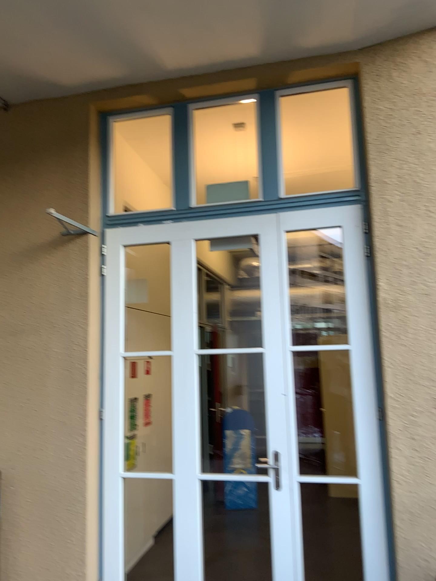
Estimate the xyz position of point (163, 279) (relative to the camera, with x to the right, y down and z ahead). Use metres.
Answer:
(-0.45, -0.04, 4.05)

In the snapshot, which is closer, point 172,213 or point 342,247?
point 342,247

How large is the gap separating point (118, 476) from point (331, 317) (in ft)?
5.66

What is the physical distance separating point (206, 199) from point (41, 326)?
1.45 meters

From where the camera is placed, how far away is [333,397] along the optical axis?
2.98 m

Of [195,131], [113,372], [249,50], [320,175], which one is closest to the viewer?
[249,50]

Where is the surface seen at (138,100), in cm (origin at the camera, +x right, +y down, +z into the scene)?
(-55, -129, 338)

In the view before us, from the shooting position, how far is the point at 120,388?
326 centimetres

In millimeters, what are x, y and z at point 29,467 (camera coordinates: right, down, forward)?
(-1242, 1215, 3201)

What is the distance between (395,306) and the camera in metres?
2.81

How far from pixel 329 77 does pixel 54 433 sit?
2.93 metres

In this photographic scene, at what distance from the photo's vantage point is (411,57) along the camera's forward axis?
9.68ft

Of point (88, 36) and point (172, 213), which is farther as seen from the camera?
point (172, 213)

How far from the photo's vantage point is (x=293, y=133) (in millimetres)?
4074

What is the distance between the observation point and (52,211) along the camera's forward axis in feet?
11.2

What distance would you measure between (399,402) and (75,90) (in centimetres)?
295

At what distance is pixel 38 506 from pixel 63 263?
1.61 meters

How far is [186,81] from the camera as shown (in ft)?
10.8

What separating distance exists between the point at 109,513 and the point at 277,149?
2658 mm

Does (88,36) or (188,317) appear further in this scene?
(188,317)

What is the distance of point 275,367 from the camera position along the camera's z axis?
9.90 ft

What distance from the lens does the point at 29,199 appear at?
11.4 feet

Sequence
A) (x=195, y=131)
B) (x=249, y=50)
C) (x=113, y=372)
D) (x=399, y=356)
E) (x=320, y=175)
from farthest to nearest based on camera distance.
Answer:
(x=320, y=175) > (x=195, y=131) > (x=113, y=372) > (x=249, y=50) > (x=399, y=356)
